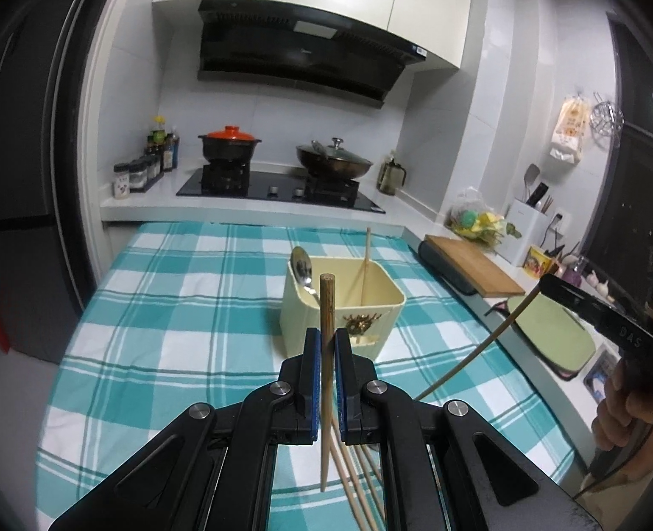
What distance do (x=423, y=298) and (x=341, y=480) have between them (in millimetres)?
475

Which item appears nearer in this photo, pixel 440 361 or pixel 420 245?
pixel 440 361

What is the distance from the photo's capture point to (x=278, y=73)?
89.8 centimetres

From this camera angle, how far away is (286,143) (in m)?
1.18

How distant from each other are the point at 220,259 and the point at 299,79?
0.89 metres

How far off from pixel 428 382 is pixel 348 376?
1.294 feet

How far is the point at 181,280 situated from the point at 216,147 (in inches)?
22.43

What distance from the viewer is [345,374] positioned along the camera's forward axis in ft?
0.24

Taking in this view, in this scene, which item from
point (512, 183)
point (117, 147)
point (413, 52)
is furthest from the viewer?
point (512, 183)

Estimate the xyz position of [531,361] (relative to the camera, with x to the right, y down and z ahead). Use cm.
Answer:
(43.5, 19.9, 39.9)

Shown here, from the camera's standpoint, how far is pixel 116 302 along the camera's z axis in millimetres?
371

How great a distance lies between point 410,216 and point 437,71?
0.77 m

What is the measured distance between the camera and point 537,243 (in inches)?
32.13

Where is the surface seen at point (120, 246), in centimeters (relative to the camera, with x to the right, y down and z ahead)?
(-66.1, -6.4, 64.8)

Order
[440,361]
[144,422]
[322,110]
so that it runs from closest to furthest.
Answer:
[144,422], [440,361], [322,110]

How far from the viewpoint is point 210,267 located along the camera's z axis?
1.770 feet

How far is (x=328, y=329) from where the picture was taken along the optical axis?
106 mm

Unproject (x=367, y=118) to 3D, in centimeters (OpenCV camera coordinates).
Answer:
(21.6, -76.7, 120.2)

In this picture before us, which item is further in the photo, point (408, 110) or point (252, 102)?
point (408, 110)

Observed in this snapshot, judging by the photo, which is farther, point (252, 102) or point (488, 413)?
point (252, 102)

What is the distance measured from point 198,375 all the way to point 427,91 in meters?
1.42

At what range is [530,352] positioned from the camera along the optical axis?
0.41 m

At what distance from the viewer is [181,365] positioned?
1.043 ft
